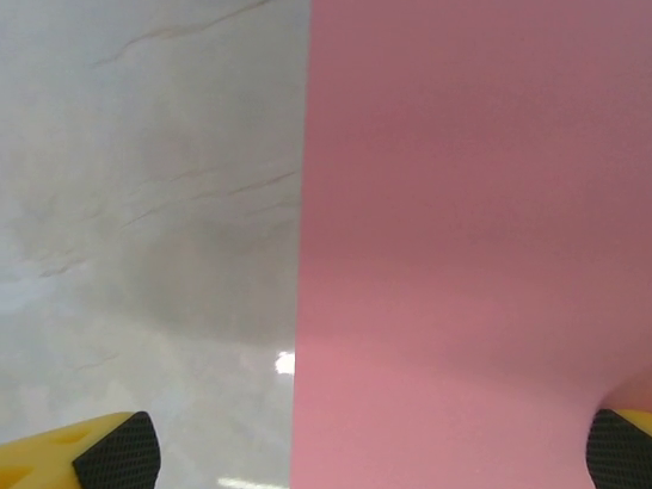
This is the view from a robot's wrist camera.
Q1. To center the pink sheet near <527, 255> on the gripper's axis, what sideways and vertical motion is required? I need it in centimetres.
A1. right: 2.8 centimetres; up: 3.5 centimetres

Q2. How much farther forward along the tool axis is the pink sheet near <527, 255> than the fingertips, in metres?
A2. 0.009 metres

